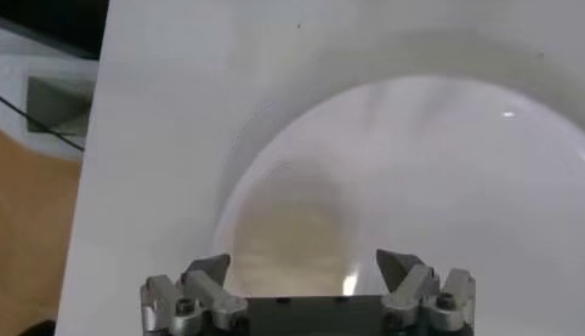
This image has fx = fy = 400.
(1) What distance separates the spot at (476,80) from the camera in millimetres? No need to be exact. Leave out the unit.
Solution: 279
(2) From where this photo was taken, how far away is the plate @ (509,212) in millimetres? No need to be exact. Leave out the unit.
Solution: 289
